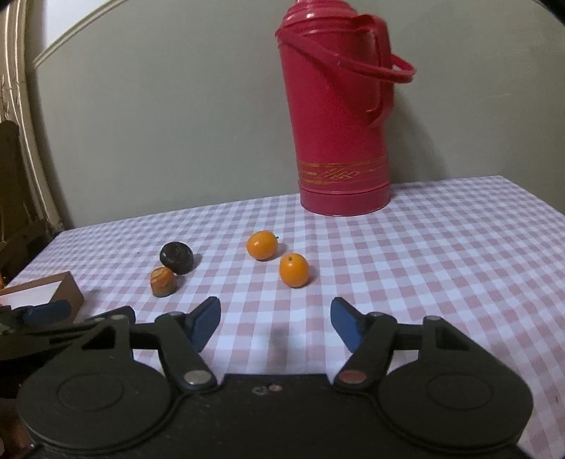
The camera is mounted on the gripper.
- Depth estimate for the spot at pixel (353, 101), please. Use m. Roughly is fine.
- Roughly 0.29m from the viewpoint.
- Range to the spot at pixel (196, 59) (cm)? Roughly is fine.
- Depth: 40cm.
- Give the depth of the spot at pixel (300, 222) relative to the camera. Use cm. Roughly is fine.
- Approximately 37cm.
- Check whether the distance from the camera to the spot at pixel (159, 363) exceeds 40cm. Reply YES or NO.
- NO
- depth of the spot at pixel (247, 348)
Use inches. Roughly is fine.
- About 8in.
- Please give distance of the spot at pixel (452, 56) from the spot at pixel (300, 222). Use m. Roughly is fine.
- I'd say 0.46m.
